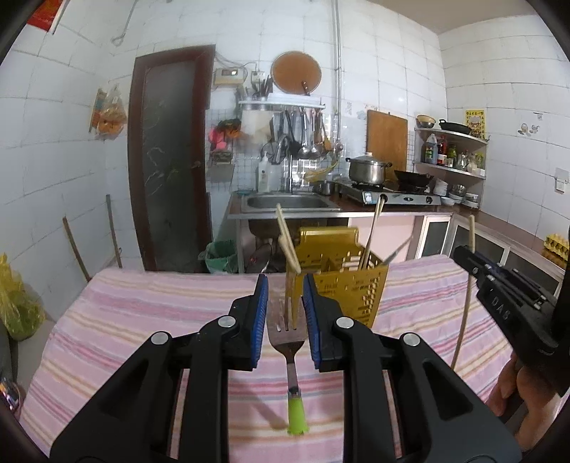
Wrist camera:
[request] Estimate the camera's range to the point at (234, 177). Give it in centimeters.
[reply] 150.5
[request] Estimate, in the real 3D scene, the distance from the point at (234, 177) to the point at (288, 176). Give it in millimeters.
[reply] 375
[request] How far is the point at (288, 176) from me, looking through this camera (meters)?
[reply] 1.499
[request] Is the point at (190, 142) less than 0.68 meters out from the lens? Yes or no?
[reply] No
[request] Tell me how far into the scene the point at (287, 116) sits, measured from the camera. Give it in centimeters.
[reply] 137.1
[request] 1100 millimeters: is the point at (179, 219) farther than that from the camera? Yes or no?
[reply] Yes
